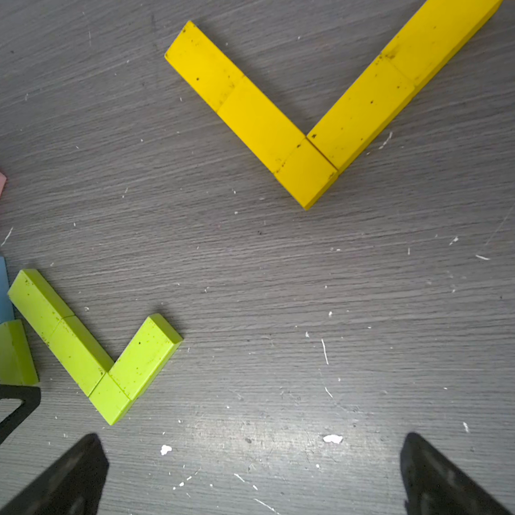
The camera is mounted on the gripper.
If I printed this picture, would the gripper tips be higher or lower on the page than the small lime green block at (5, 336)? lower
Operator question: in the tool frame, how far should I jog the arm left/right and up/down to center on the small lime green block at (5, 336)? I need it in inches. 9.3 inches left; 3.4 inches down
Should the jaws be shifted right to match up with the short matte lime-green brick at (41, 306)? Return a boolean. false
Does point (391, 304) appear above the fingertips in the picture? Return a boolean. true
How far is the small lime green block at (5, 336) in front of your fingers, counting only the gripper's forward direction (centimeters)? approximately 16.3 centimeters
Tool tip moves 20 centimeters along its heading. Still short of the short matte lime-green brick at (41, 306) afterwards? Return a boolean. false
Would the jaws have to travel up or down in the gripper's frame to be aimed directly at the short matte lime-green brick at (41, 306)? down
